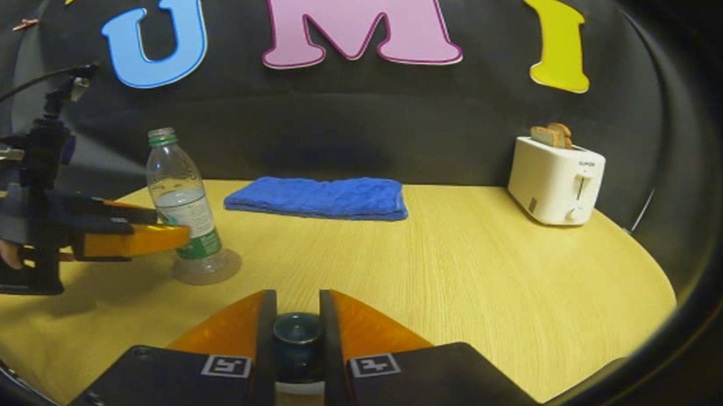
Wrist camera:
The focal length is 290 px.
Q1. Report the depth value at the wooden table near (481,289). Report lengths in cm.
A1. 32.0 cm

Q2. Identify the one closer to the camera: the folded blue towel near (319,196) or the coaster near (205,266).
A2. The coaster

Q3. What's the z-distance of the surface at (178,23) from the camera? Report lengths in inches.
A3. 16.0 in

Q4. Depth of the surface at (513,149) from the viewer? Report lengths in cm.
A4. 58.1 cm

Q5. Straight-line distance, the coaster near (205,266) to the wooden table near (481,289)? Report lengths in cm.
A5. 35.3 cm

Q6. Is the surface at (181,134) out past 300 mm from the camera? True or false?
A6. True

